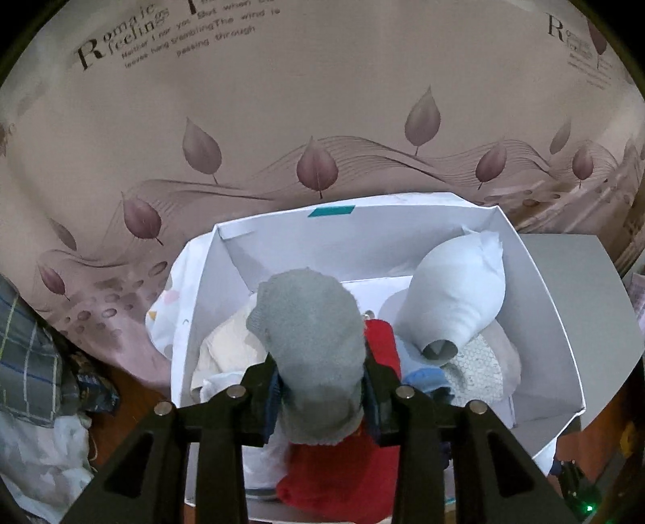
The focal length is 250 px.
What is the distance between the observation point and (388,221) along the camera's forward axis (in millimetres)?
238

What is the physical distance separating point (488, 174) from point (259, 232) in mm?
417

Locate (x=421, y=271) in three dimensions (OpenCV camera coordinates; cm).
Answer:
(9.2, -0.4, 20.7)

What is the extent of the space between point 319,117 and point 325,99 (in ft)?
0.09

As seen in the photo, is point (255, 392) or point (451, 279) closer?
point (255, 392)

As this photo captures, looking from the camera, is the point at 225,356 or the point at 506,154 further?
the point at 506,154

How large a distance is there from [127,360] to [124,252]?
29.9 centimetres

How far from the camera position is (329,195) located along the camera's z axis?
391 millimetres

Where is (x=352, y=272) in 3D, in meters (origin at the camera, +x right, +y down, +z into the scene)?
(0.041, -0.004, 0.296)

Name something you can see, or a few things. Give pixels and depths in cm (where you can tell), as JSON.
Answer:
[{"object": "grey rolled garment", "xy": [311, 346], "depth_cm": 9.3}, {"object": "open white shoe box", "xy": [535, 290]}]

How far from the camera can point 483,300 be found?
16.5 centimetres

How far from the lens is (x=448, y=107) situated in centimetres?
24.9

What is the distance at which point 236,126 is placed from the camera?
10.36 inches

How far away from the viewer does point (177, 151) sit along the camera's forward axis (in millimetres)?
271

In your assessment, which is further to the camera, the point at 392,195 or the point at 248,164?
the point at 392,195

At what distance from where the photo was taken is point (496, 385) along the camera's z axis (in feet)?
0.55

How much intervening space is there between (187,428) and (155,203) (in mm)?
385

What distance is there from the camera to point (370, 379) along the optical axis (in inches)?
3.47
